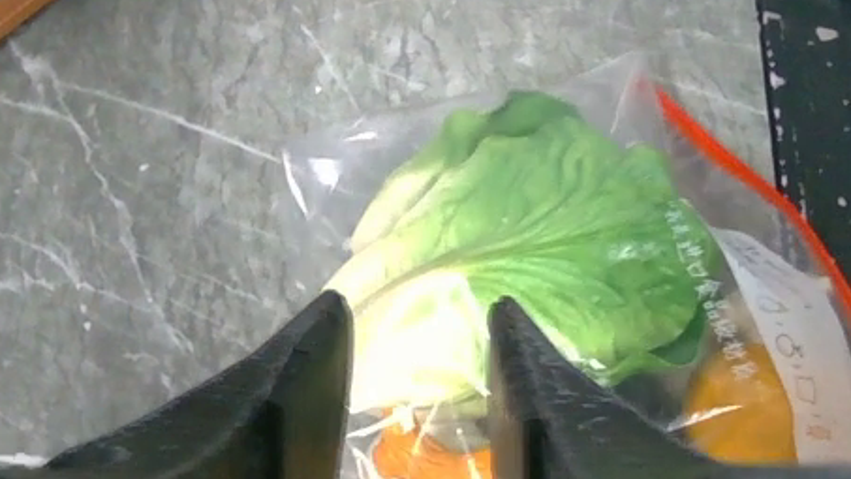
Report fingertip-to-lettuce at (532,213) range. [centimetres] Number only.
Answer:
18.9
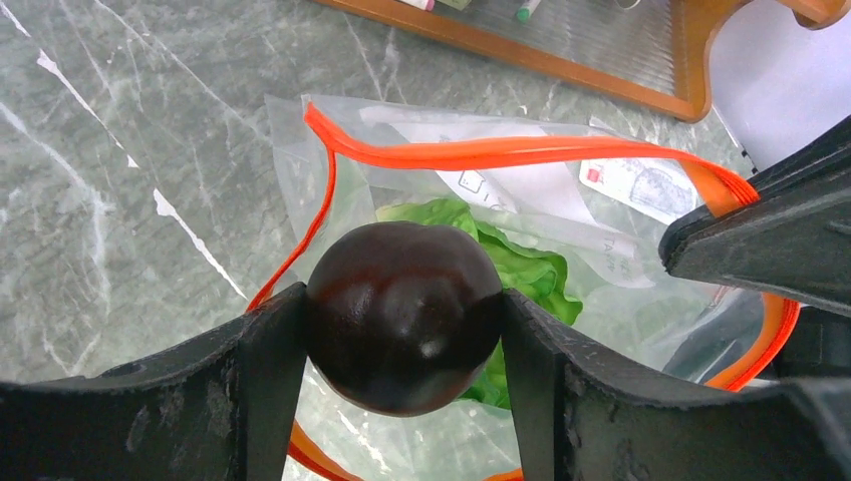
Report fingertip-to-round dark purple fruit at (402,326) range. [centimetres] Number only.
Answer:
3.5
